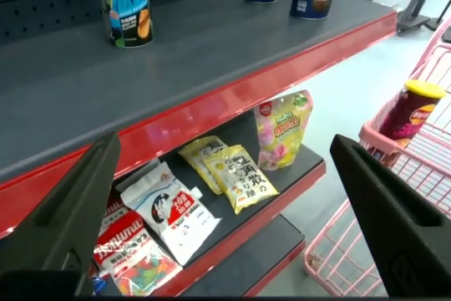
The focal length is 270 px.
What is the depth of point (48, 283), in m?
0.061
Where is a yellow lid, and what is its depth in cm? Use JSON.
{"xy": [428, 90], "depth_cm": 51.4}
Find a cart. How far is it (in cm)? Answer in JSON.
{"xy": [343, 270], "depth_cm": 106.6}
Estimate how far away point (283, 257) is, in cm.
98.9
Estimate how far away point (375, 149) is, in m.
0.598
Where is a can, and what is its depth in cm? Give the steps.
Location: (126, 12)
Opposite edges: (105, 24), (151, 24)
Span in pixels = 151 − 105 = 46 px
Actual span ≈ 6.4 cm
Depth = focal length × actual span / span in pixels = 270 × 6.4 / 46 = 37.6 cm
